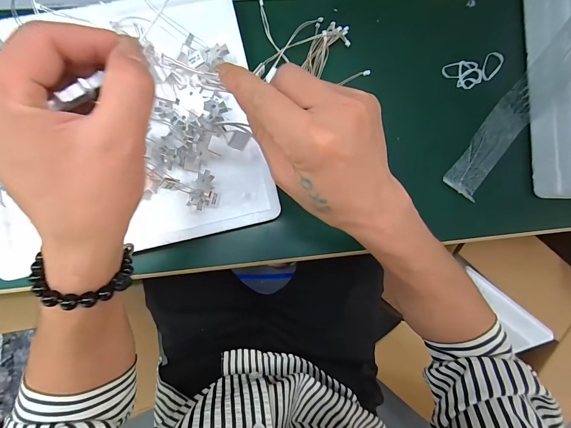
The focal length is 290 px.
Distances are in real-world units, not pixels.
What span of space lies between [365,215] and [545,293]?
105.9 cm

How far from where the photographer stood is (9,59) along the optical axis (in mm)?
126

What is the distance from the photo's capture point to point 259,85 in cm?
17.3

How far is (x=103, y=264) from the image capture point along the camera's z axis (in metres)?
0.176

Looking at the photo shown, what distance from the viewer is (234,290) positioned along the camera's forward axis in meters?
0.517

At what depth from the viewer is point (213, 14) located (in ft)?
1.025

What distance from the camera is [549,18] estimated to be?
318 mm

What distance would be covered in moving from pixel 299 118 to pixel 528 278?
1.167 metres

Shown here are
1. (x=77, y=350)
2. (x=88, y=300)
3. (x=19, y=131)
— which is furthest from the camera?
(x=77, y=350)

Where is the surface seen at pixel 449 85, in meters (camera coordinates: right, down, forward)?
(0.193, -0.151, 0.343)

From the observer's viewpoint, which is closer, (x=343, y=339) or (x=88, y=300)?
(x=88, y=300)

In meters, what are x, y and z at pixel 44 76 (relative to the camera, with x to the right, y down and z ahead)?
(-0.113, -0.064, 0.136)

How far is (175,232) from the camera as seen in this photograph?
0.291 meters

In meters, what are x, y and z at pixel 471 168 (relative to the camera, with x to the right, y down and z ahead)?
(0.211, -0.052, 0.333)

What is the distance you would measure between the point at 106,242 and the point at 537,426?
34.9 cm

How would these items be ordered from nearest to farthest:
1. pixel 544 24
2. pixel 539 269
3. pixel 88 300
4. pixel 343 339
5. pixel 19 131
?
pixel 19 131 < pixel 88 300 < pixel 544 24 < pixel 343 339 < pixel 539 269

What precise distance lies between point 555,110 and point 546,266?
81.7 centimetres

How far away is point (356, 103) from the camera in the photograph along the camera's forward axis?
16.2 cm

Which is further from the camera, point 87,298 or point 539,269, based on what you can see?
point 539,269

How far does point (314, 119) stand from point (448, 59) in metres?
0.282

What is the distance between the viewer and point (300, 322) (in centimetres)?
48.2

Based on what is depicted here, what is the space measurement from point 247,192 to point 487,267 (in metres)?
1.214

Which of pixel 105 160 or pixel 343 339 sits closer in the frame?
pixel 105 160
